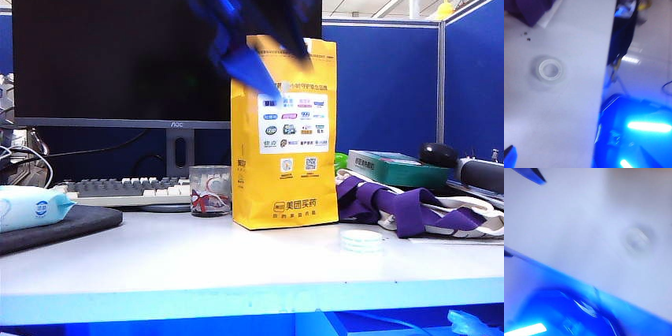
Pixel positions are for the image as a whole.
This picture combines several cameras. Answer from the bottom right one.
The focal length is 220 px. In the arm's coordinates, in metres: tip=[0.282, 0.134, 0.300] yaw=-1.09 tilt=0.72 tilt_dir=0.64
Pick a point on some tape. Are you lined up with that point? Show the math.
Tape: pixel (636, 239)
Going straight down, the gripper lands at: (632, 297)
Gap right in the picture ≈ 0.006 m
Gap up in the picture ≈ 0.098 m
Picture right, in the arm's axes = (cos(yaw), sin(yaw)) = (cos(-1.09), sin(-1.09)) = (0.462, -0.887)
Picture up, in the arm's axes = (-sin(yaw), cos(yaw)) = (0.887, 0.462)
Move = gap right × picture right + gap up × picture up = 0.006 × (0.462, -0.887) + 0.098 × (0.887, 0.462) = (0.090, 0.040) m
Goal = tip + move = (0.282, 0.134) + (0.090, 0.040) = (0.372, 0.174) m
Length of the move = √(0.090² + 0.040²) = 0.098 m
Lined up (within 0.02 m)? 0.098 ≥ 0.02, so no
